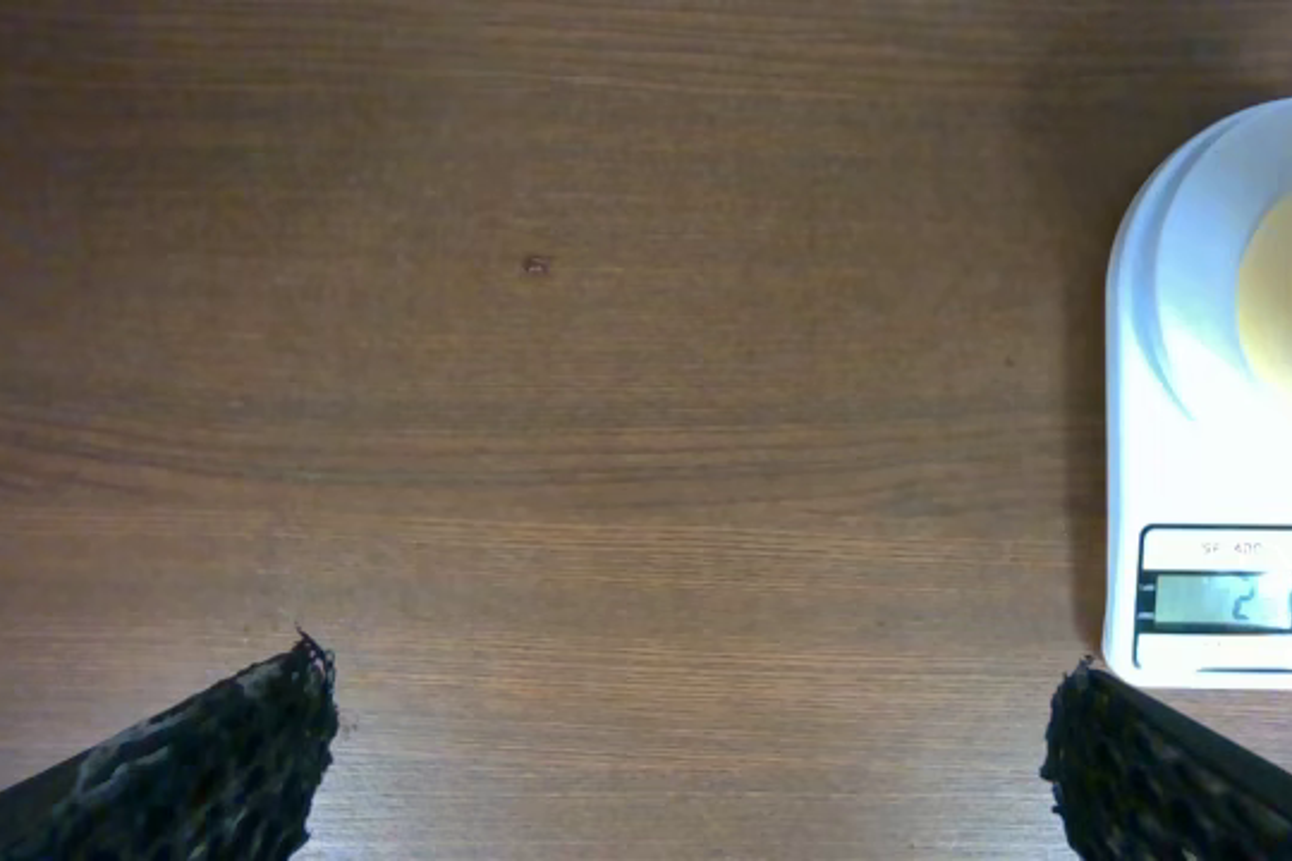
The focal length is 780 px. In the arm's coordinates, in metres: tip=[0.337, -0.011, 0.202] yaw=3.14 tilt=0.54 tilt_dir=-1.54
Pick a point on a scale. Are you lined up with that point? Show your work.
Scale: at (1286, 517)
Where the gripper would land: (712, 562)
Offset right in the image ~ 0.213 m
Offset up in the image ~ 0.020 m
Image right, in the arm's axes = (cos(yaw), sin(yaw)) = (cos(3.14), sin(3.14)) = (-1.000, 0.002)
Image up, in the arm's axes = (-sin(yaw), cos(yaw)) = (-0.002, -1.000)
Move = offset right * image right + offset up * image up = 0.213 * (-1.000, 0.002) + 0.020 * (-0.002, -1.000) = (-0.213, -0.020) m
Goal = tip + move = (0.337, -0.011) + (-0.213, -0.020) = (0.124, -0.031) m
Length of the move = sqrt((-0.213)**2 + (-0.020)**2) = 0.214 m
Lined up (within 0.02 m)? 0.214 >= 0.02, so no
